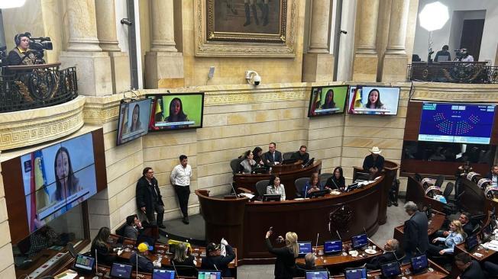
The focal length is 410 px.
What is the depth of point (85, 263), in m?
6.066
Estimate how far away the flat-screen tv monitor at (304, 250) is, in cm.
679.3
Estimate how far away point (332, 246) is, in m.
6.973
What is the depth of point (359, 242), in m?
7.117
